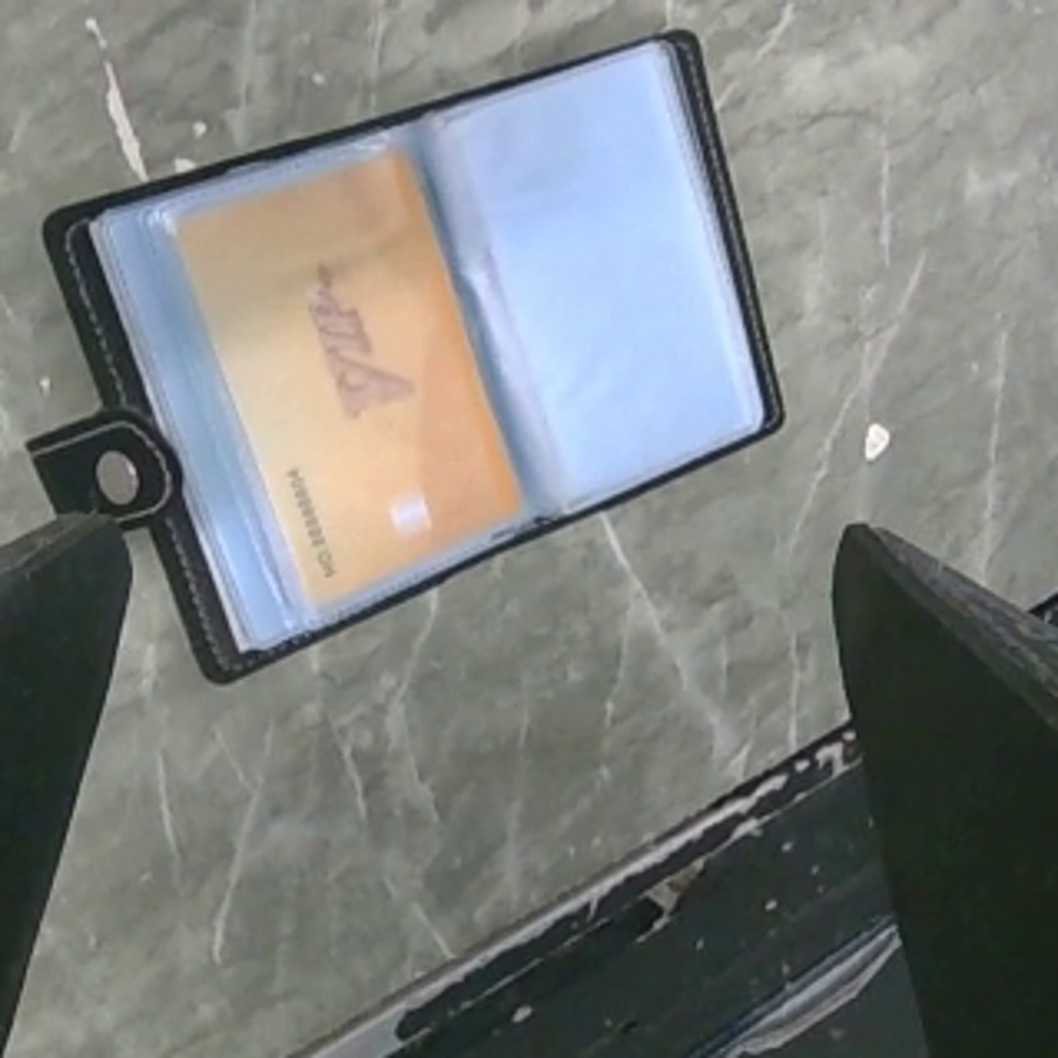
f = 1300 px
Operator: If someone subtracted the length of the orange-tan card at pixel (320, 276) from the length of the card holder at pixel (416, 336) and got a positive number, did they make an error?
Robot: No.
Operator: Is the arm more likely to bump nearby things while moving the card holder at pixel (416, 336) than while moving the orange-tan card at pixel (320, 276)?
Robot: Yes.
